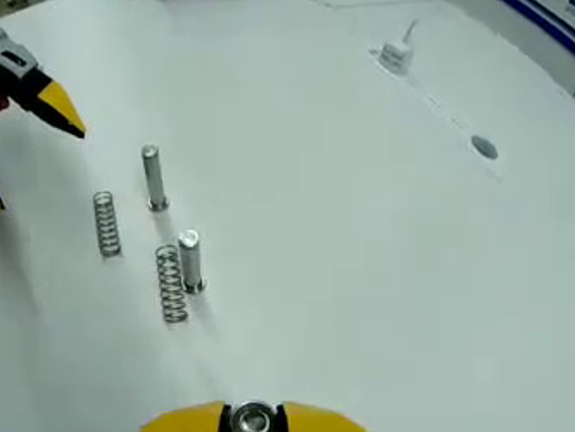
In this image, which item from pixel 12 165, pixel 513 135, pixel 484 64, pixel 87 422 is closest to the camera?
pixel 87 422

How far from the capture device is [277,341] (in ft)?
0.729

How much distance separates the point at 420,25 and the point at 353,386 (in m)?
0.676

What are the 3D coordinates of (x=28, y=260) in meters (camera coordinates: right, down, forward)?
(-0.190, 0.031, 0.219)

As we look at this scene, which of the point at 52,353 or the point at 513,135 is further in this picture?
the point at 513,135

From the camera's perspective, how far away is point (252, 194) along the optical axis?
0.290 meters

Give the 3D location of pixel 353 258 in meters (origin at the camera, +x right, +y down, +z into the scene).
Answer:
(0.049, 0.031, 0.270)

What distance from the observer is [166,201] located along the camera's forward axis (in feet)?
0.875

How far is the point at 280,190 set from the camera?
0.297 meters

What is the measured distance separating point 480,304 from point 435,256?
5.7 cm

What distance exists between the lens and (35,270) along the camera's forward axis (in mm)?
216

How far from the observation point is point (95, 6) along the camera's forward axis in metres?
0.495

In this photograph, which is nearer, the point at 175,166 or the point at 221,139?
the point at 175,166

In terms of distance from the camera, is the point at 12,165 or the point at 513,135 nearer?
the point at 12,165

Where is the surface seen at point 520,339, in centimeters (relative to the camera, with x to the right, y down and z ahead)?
(19.9, 10.0, 25.0)

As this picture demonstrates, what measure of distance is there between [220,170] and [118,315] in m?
0.145

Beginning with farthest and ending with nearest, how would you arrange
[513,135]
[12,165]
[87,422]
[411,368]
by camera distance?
[513,135] → [12,165] → [411,368] → [87,422]

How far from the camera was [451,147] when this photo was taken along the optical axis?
381mm

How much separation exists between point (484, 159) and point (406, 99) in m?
0.121

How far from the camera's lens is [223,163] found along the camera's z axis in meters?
0.306

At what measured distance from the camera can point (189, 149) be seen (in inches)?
12.19

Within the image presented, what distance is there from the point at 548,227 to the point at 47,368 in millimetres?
485

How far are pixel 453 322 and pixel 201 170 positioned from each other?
23.6 centimetres
